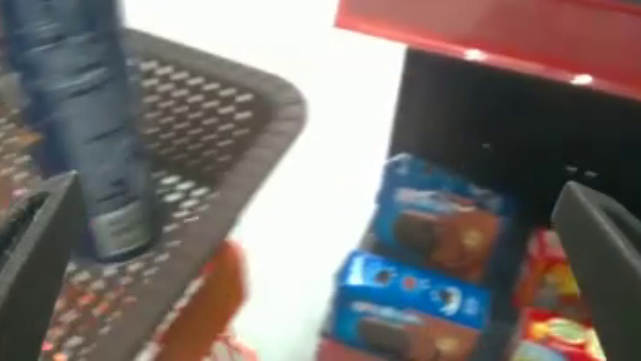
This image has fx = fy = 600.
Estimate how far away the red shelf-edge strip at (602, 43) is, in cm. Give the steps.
True span ~ 4.1 cm
Edges: (593, 88), (611, 0)
Span in the image = sqrt((611 - 593)**2 + (88 - 0)**2) = 90 px
Distance from the camera = focal length * true span / span in the image = 600 * 4.1 / 90 = 27.3 cm
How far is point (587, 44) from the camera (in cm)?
29.0
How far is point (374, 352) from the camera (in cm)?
63.4
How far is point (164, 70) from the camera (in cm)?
35.5
